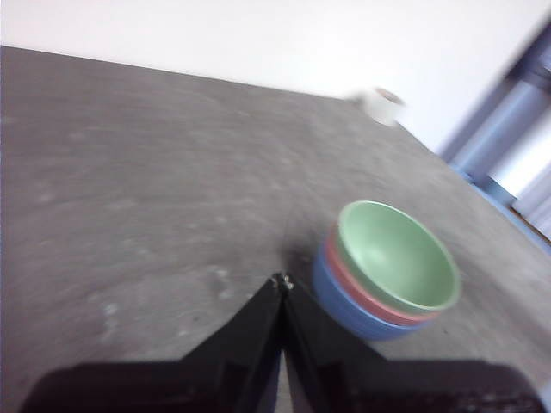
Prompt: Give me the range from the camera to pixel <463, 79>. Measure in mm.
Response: 1315 mm.

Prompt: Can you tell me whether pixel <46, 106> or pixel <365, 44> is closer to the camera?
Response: Pixel <46, 106>.

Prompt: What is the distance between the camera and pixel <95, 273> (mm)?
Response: 384 mm.

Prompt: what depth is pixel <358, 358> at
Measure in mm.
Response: 78 mm.

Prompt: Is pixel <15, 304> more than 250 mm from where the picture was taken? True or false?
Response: True.

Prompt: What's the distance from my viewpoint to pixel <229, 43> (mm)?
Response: 813 mm.

